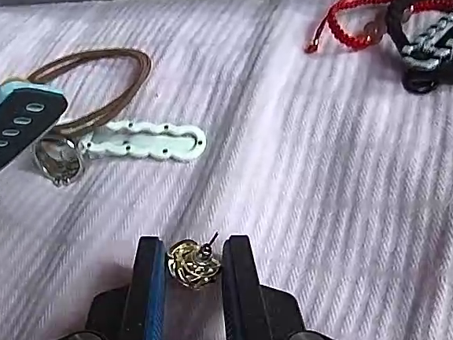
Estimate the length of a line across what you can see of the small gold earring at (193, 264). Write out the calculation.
Real span ≈ 1.3 cm
Edge pixels: (191, 239), (195, 289)
Apparent span = √((195 - 191)² + (289 - 239)²) = 50 px
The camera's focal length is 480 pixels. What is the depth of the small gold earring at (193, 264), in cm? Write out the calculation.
Distance = focal length · real span / apparent span = 480 · 1.3 / 50 = 12.5 cm
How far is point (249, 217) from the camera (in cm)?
13.3
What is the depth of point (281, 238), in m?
0.125
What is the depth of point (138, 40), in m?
0.204
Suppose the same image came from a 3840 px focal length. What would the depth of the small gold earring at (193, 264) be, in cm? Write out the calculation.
Distance = focal length · real span / apparent span = 3840 · 1.3 / 50 = 99.8 cm
